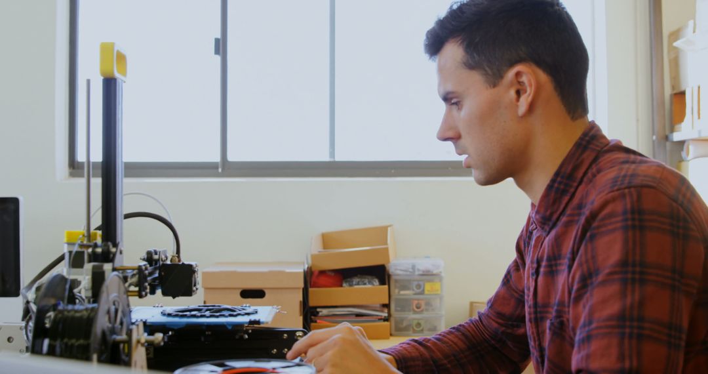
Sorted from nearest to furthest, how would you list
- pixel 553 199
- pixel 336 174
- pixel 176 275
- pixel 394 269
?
pixel 553 199 → pixel 176 275 → pixel 394 269 → pixel 336 174

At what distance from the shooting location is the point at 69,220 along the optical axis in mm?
2764

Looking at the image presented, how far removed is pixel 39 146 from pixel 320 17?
1338mm

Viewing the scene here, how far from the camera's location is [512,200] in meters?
2.87

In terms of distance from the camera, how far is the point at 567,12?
3.56ft

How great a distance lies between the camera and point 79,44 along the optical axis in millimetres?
2943

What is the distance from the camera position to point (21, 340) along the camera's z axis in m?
1.32

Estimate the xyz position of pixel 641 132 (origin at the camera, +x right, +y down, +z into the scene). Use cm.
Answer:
(126, -24, 291)

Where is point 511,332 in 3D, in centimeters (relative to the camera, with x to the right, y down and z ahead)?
(29, 27, 123)

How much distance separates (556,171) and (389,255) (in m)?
1.42

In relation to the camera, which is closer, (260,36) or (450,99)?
(450,99)

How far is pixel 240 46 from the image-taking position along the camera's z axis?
9.81ft

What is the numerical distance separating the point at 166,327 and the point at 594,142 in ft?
2.53

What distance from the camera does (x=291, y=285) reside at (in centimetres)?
228

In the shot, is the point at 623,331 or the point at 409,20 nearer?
the point at 623,331

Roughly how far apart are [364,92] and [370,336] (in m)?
1.17

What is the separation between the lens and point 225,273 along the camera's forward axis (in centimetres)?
228

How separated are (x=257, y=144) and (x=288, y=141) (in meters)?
0.14

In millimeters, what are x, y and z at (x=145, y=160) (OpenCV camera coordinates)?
(-938, -120, 2977)

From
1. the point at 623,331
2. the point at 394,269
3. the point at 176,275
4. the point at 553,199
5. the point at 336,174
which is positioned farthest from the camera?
the point at 336,174

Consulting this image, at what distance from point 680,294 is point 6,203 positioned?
5.10 feet

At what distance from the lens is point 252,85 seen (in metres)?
3.00

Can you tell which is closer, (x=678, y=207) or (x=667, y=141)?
(x=678, y=207)
